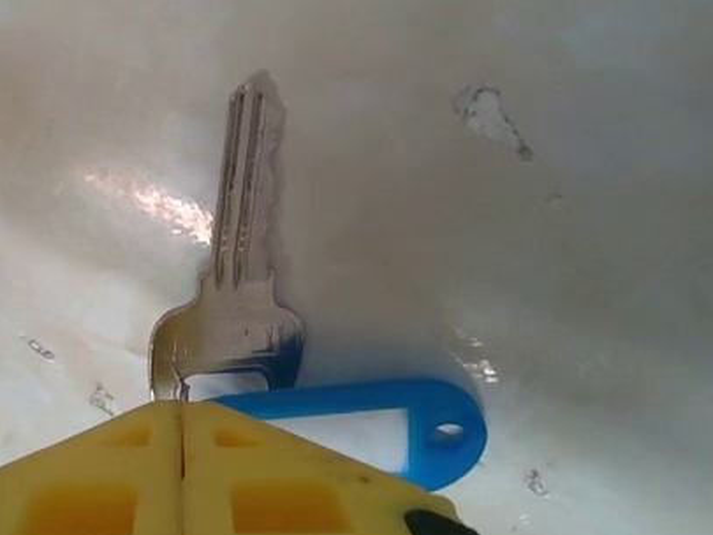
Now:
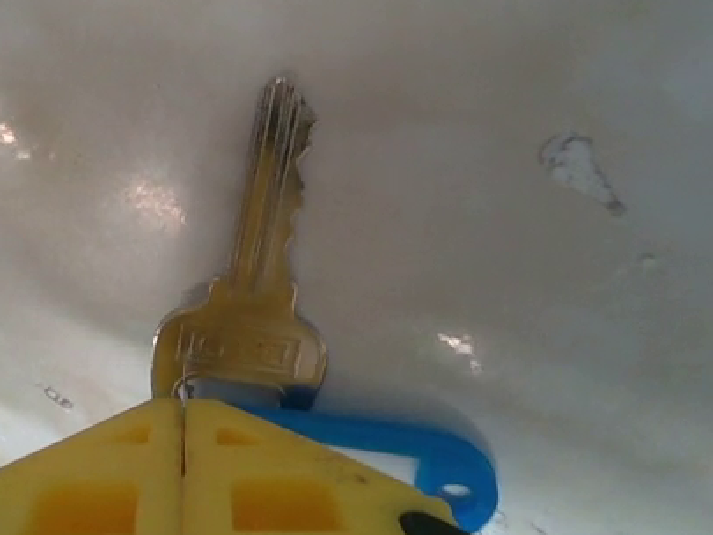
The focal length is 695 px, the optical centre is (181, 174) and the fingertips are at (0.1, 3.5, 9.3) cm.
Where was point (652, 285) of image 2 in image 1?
[561, 223]
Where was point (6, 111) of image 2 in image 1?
out of view
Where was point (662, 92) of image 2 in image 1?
[555, 44]
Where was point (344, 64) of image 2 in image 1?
[286, 32]
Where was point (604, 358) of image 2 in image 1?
[530, 295]
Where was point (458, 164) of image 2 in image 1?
[388, 119]
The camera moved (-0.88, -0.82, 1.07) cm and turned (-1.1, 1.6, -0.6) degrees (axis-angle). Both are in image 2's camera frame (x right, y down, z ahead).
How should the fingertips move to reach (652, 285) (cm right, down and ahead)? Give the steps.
Same point in image 1: (561, 223)
Lens distortion: small
Without the rotation = (561, 223) rotated by (1.1, -1.6, 0.6) degrees = (535, 213)
Disparity in x = 535 - 652 = -117 px
Pixels from centre = 535 - 181 = 354 px
Depth = (focal length · move right - pixels from centre · move ahead) / disparity = (695 · (-0.88) - 354 · 1.07) / (-117) = (-611.6 - 378.78) / (-117) = -990.38 / (-117) = 8.5 cm
Right of the camera = (x - centre x) · depth / focal length = (652 - 181) · 8.5 / 695 = 5.8 cm
Down from the camera = (y - centre y) · depth / focal length = (285 - 174) · 8.5 / 695 = 1.4 cm
From the fingertips = (right, down, depth) - fingertips = (5.8, 1.4, 8.5) - (0.1, 3.5, 9.3) = (5.7, -2.1, -0.8) cm
Between the fingers? no
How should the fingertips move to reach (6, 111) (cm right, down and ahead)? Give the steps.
Same point in image 1: out of view, so can't triangulate
Estimated depth ≈ 10.1 cm
Right of the camera = (x - centre x) · depth / focal length = (6 - 181) · 10.1 / 695 = -2.5 cm
Down from the camera = (y - centre y) · depth / focal length = (111 - 174) · 10.1 / 695 = -0.9 cm
From the fingertips = (right, down, depth) - fingertips = (-2.5, -0.9, 10.1) - (0.1, 3.5, 9.3) = (-2.6, -4.4, 0.8) cm
Between the fingers? no
